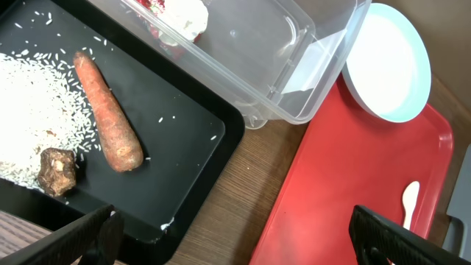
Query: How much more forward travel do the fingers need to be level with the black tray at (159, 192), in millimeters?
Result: Counting only the direction the gripper points, the black tray at (159, 192) is ahead of the jaw tips by 143 mm.
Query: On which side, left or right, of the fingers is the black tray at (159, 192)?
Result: Compared with the jaws, the black tray at (159, 192) is off to the left.
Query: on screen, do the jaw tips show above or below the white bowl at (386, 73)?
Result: The jaw tips appear below the white bowl at (386, 73) in the photo.
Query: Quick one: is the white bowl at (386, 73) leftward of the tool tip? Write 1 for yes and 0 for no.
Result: 0
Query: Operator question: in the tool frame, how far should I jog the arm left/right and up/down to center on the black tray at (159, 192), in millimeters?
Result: In the gripper's own frame, pointing the fingers straight at the black tray at (159, 192) calls for a shift of 86 mm to the left and 108 mm down.
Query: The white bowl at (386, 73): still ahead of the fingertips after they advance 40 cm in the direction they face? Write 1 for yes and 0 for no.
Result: 0
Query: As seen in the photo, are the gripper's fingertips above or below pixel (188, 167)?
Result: In the photo, the gripper's fingertips are below pixel (188, 167).
